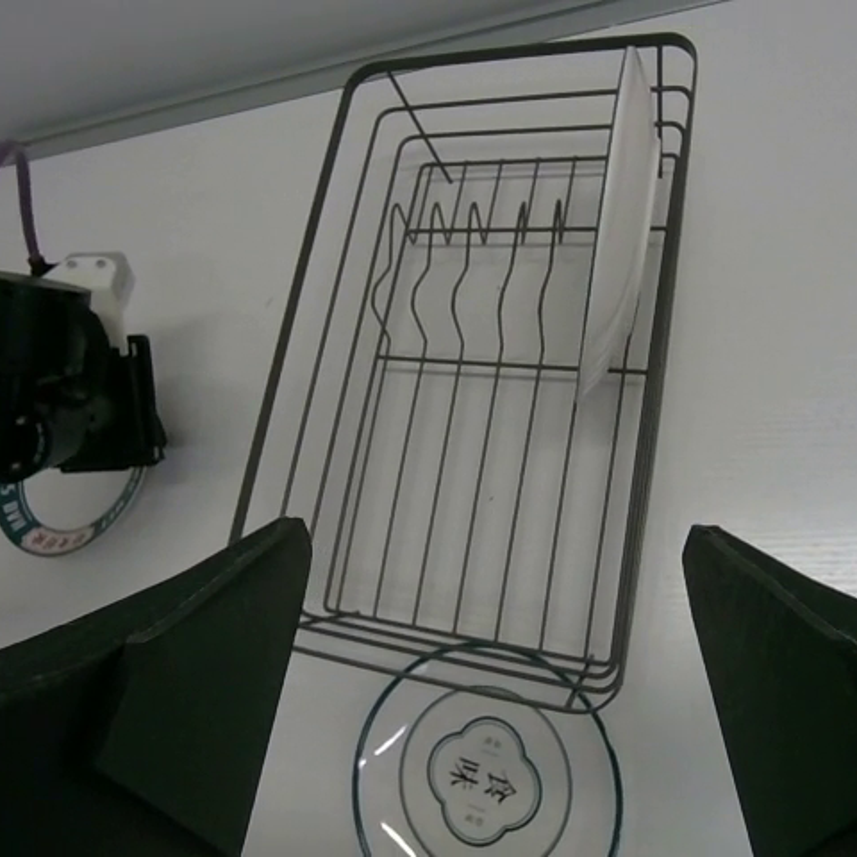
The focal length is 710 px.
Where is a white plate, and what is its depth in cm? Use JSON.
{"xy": [636, 147], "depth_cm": 34.1}
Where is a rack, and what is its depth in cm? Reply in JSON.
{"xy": [474, 499], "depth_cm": 51.0}
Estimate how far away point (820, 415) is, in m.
0.45
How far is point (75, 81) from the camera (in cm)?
74.0
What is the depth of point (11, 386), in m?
0.40
